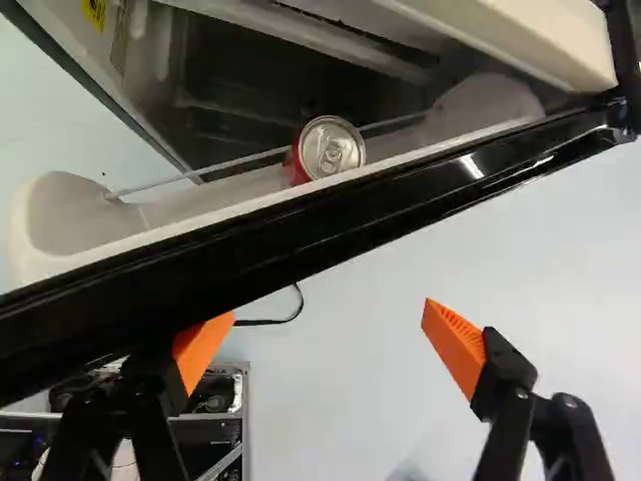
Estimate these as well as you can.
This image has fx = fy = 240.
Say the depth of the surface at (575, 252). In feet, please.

4.8 ft

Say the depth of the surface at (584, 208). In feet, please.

4.8 ft

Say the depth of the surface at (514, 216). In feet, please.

4.2 ft

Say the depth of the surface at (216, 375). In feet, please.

2.6 ft

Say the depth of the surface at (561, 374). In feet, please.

5.0 ft

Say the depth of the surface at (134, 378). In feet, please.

0.3 ft

